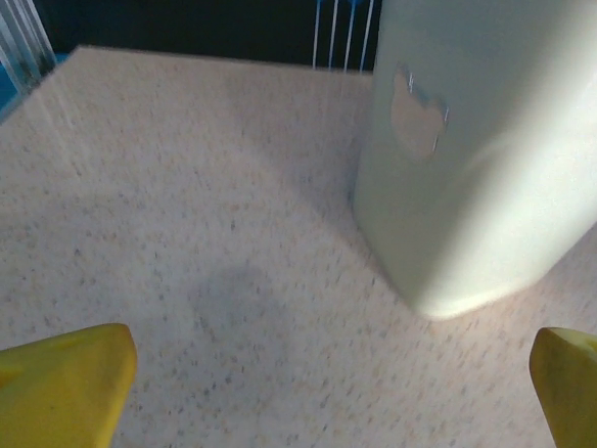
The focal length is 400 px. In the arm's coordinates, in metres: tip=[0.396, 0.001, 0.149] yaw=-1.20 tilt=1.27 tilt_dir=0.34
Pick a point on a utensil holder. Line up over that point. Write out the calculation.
Utensil holder: pixel (500, 142)
Going straight down, the gripper lands: below the image
Error right in the image: about 0.070 m
Error up in the image: about 0.093 m
Image right, in the arm's axes = (cos(yaw), sin(yaw)) = (cos(-1.20), sin(-1.20)) = (0.362, -0.932)
Image up, in the arm's axes = (-sin(yaw), cos(yaw)) = (0.932, 0.362)
Move = error right * image right + error up * image up = 0.070 * (0.362, -0.932) + 0.093 * (0.932, 0.362) = (0.112, -0.032) m
Goal = tip + move = (0.396, 0.001) + (0.112, -0.032) = (0.508, -0.031) m
Length of the move = sqrt(0.112^2 + (-0.032)^2) = 0.116 m
Lined up to begin with (within 0.02 m)? 0.116 >= 0.02, so no
